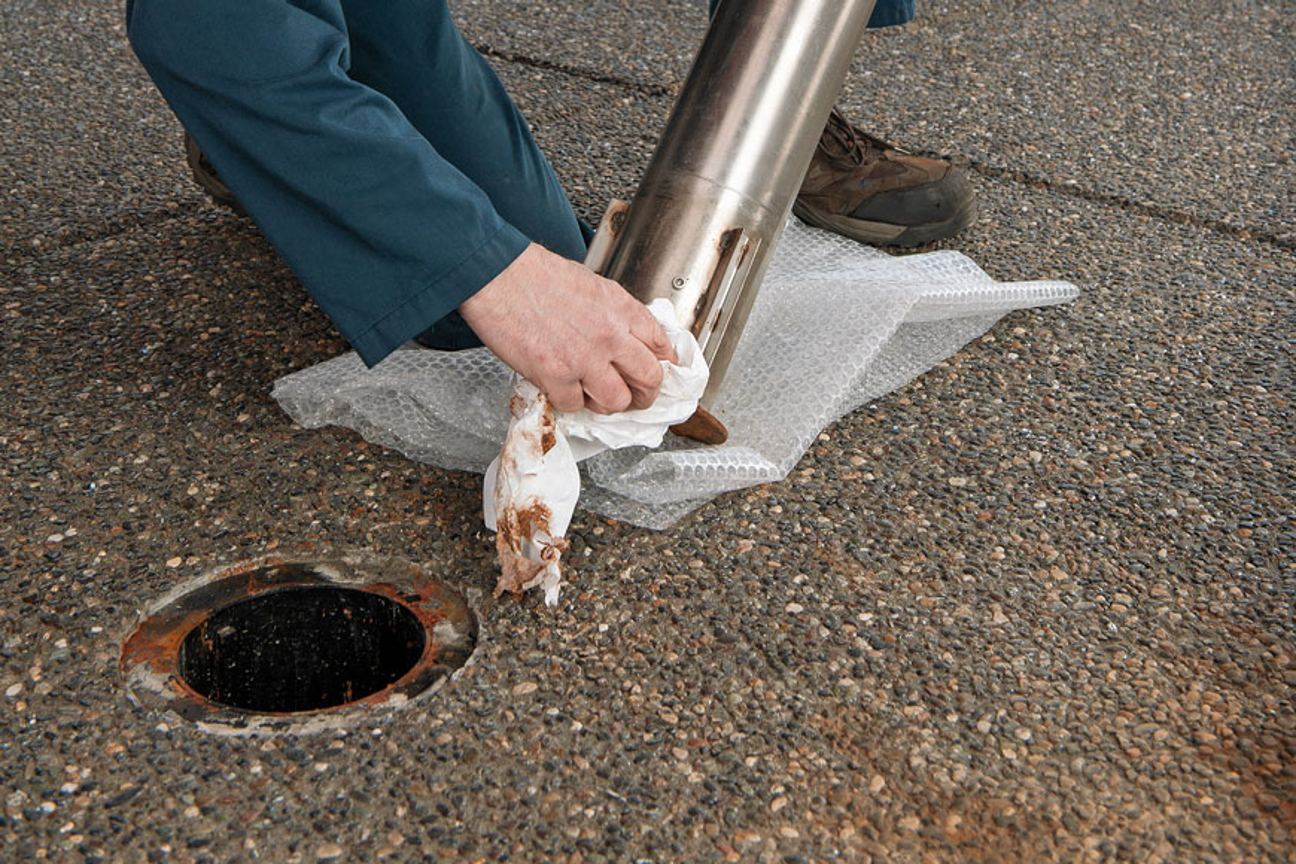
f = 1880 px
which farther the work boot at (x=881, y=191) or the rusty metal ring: The work boot.
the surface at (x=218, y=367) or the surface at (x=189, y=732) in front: The surface at (x=189, y=732).
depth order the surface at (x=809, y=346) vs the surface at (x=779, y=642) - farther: The surface at (x=809, y=346).
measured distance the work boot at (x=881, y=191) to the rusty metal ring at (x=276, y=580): 58.8 centimetres.
